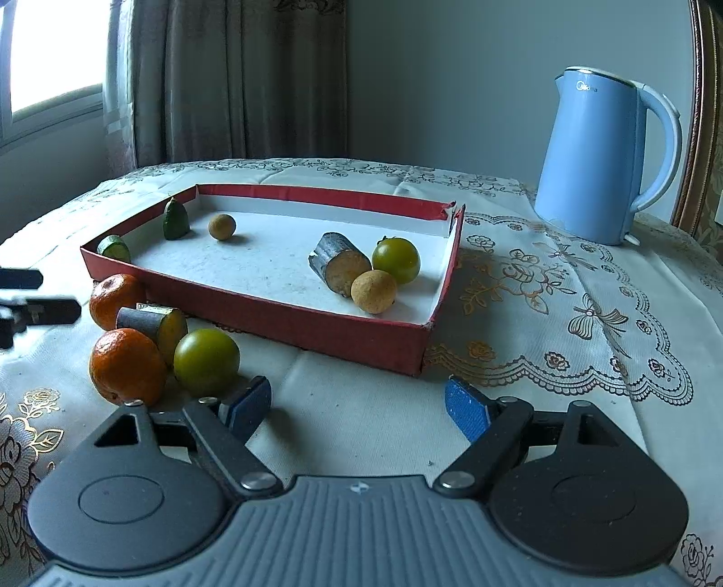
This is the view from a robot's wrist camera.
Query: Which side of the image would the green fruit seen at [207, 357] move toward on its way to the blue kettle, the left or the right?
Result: right
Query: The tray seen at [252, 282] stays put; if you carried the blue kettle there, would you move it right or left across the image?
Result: left
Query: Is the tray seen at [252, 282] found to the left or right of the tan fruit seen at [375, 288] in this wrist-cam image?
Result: left
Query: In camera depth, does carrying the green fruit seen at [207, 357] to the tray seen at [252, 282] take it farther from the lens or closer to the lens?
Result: farther
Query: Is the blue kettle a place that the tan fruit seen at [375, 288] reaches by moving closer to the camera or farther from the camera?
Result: farther
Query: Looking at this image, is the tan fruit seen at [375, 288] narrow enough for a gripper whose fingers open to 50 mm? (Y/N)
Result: Y
